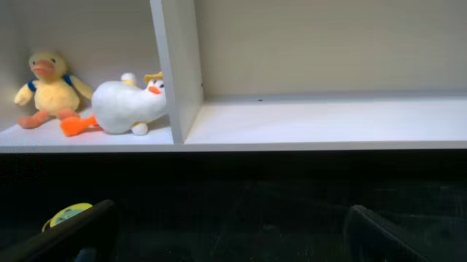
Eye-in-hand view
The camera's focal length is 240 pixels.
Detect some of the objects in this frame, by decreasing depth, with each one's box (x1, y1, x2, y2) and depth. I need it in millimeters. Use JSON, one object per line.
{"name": "yellow duck plush toy", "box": [14, 52, 93, 129], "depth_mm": 398}
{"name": "white duck plush toy", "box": [61, 72, 166, 136], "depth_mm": 321}
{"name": "yellow green round object", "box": [50, 203, 92, 227], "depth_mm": 315}

